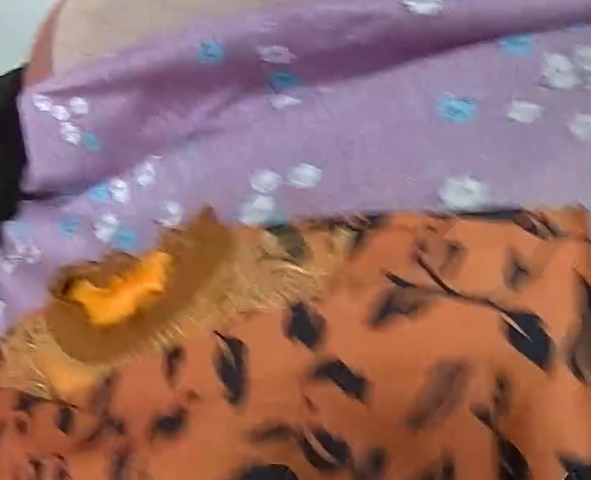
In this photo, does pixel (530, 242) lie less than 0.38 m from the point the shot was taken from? Yes.
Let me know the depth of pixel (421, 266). 0.219 m.
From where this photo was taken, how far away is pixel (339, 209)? 0.309 m.
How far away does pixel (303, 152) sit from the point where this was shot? 0.365 m.
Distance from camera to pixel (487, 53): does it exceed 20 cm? Yes.
